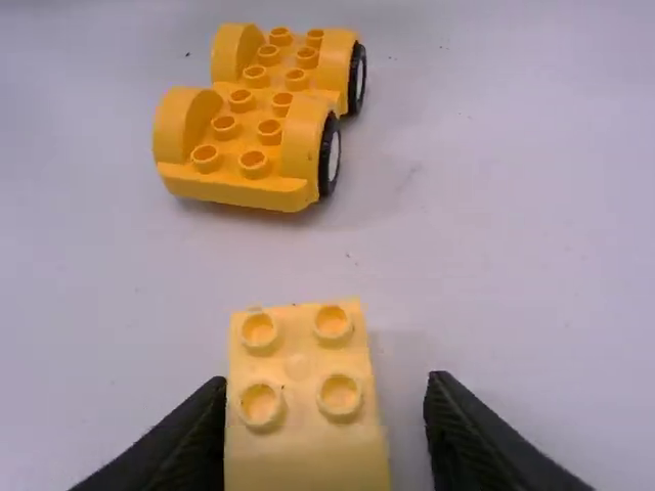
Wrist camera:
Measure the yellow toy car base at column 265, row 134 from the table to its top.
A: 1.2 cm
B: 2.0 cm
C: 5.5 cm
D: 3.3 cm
D
